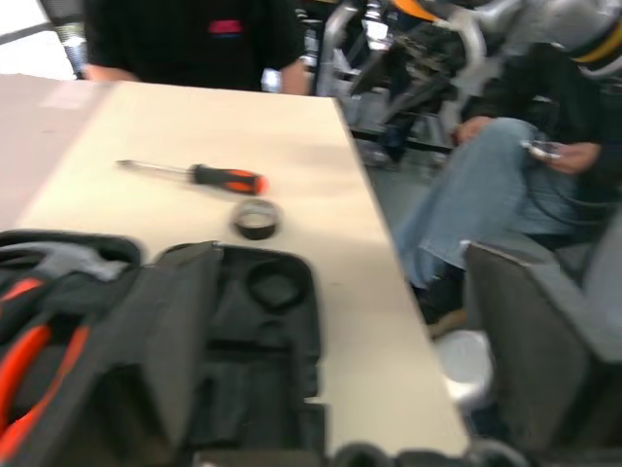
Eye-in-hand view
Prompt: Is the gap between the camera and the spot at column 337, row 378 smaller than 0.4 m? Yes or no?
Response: Yes.

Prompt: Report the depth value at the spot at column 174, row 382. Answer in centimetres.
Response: The spot at column 174, row 382 sits about 7.5 cm away.

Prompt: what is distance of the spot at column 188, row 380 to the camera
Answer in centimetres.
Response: About 8.1 cm from the camera.

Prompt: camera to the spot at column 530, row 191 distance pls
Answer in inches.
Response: 39.8 in from the camera.

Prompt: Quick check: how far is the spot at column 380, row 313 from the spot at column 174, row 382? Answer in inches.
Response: approx 11.5 in

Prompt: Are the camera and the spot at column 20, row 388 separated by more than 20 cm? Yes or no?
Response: Yes.

